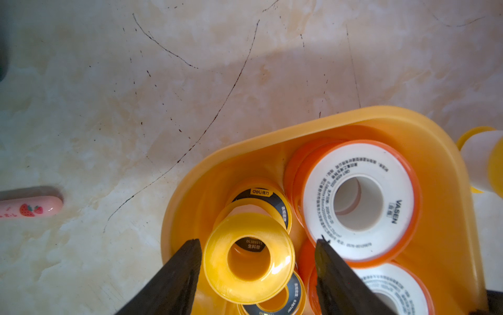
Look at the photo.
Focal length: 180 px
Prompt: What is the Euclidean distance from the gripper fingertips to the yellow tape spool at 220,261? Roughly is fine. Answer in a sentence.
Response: Distance from the claw tips to the yellow tape spool at 220,261 is estimated at 2 centimetres.

